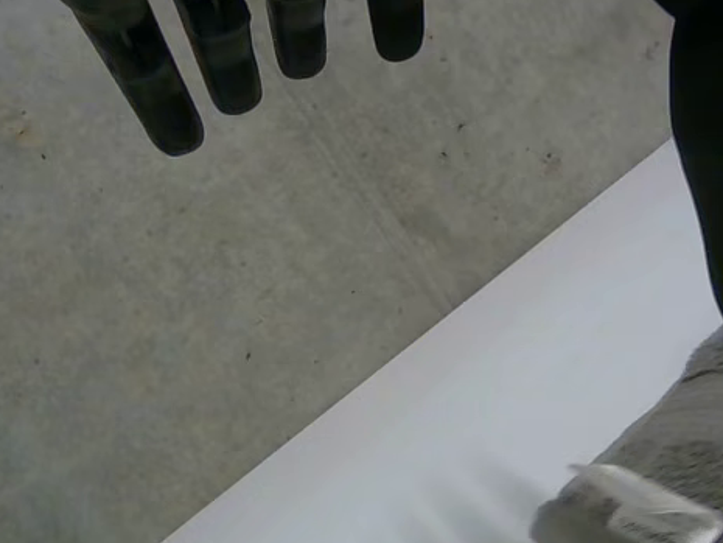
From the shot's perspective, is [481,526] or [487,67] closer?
[481,526]

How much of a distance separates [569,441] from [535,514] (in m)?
0.05

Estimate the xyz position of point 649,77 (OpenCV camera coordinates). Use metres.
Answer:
(0.370, -0.251, 0.757)

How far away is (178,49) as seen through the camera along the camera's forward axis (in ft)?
2.09

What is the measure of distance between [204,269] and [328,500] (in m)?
0.29

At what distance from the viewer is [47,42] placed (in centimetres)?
61.6

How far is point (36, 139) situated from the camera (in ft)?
2.02

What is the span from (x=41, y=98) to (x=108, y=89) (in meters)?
0.06

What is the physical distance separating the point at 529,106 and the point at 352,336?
1.137ft

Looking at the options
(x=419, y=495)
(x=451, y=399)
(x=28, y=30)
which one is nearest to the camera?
(x=419, y=495)

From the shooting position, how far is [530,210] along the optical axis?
2.374 ft

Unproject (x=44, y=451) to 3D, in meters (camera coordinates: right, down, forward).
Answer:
(-0.308, 0.176, 0.617)

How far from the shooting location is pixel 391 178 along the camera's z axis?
688 millimetres

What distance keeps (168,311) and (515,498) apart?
435 millimetres

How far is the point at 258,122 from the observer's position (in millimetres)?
657

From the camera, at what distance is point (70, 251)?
2.038ft

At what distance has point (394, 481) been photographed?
414mm

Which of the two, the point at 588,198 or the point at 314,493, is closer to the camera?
the point at 314,493

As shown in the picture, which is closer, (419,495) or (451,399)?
(419,495)

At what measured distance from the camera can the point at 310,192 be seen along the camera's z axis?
26.34 inches

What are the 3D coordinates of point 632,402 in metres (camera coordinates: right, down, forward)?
(0.144, 0.070, 0.313)

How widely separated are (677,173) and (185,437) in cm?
57.8

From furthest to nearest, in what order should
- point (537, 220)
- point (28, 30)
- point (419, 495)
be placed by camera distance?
1. point (537, 220)
2. point (28, 30)
3. point (419, 495)
